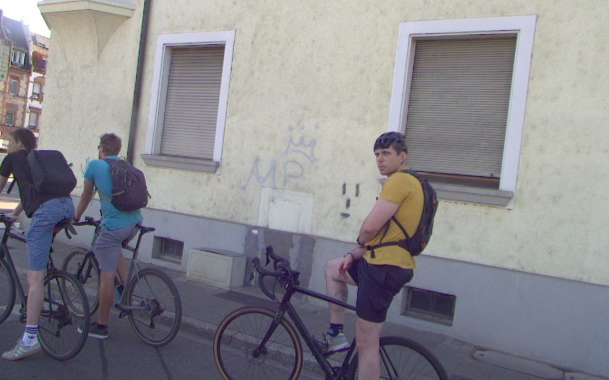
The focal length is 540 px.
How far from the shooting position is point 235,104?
26.2 ft

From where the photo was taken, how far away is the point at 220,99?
8.11 m

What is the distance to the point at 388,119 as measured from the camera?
6983 millimetres

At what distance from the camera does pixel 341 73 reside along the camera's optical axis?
7.28 m

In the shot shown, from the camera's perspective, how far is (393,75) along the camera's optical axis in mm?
6980

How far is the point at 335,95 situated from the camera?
7.29 meters

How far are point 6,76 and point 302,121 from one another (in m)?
6.79

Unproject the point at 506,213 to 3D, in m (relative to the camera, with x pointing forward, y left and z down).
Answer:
(6.35, -2.24, 0.25)

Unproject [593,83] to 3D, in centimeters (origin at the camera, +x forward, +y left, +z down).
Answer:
(608, -303, -109)

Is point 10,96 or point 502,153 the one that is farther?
point 10,96

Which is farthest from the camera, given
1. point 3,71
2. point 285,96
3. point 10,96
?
point 10,96

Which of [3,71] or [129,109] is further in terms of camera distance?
[3,71]

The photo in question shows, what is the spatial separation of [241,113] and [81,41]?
3.66 metres

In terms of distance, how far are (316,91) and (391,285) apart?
4363 mm

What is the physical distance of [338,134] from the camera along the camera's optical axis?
23.9 feet

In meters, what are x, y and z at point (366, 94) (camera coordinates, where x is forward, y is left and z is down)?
(7.10, -0.78, -1.18)

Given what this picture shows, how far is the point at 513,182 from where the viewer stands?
6.32 meters

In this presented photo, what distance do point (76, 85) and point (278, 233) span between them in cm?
493

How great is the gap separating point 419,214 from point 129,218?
2746 millimetres

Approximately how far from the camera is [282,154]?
7615 mm

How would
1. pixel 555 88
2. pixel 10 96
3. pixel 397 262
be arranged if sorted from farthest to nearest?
pixel 10 96 → pixel 555 88 → pixel 397 262

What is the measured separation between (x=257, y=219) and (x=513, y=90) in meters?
3.62

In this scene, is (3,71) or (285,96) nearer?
(285,96)
